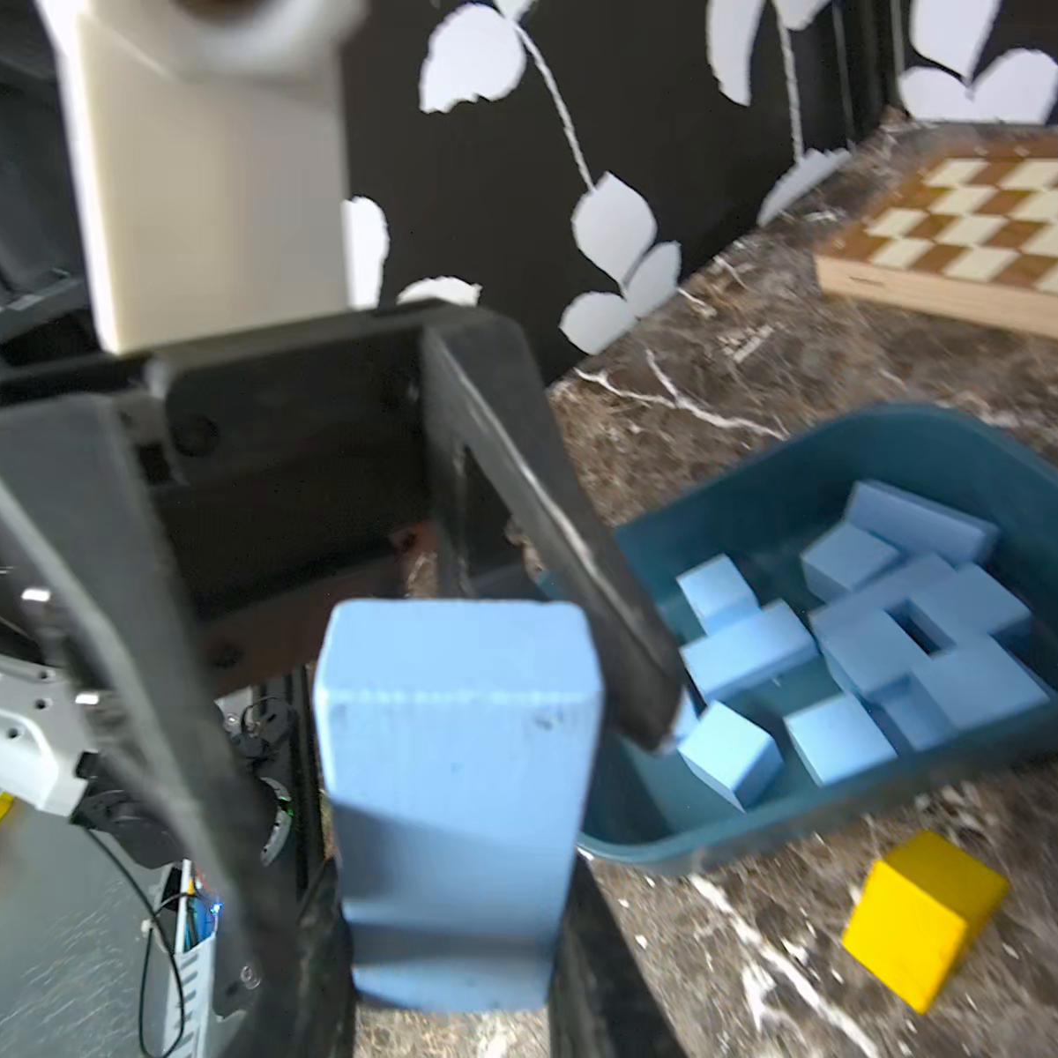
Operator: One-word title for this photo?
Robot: Sorting
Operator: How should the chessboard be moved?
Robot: Keep it level, holding both sides
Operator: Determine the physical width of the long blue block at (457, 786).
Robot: My estimate is 0.028 m.
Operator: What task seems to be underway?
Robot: Sorting blocks by colour
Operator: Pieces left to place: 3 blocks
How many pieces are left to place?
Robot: There are 3 blocks left to place.
